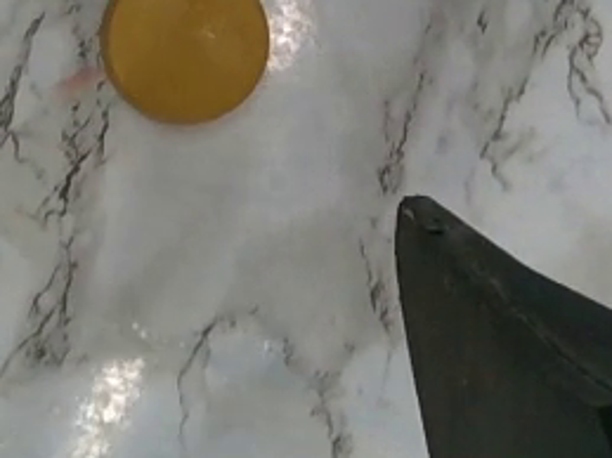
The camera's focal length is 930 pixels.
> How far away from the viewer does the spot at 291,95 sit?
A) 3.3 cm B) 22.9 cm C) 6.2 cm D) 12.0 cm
B
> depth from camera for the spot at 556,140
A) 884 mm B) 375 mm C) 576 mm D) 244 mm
D
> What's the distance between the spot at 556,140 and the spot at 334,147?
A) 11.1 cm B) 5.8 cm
B
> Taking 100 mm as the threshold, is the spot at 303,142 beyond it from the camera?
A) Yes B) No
A
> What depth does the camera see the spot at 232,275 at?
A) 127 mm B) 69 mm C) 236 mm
C
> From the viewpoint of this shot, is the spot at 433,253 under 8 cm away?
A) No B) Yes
A
